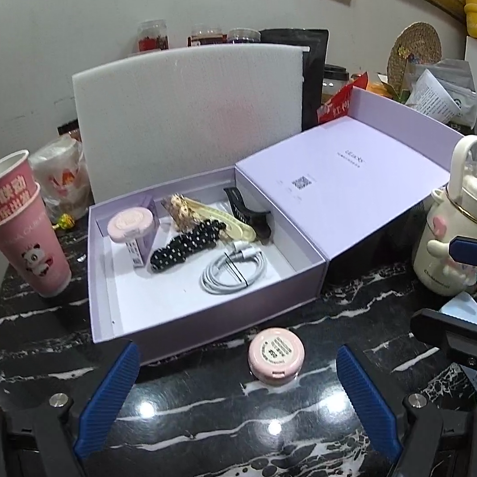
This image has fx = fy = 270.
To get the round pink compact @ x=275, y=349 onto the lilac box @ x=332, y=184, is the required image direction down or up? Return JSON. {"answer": "up"}
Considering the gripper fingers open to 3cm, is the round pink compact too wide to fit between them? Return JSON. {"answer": true}
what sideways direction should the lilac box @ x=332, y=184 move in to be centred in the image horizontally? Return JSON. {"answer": "left"}
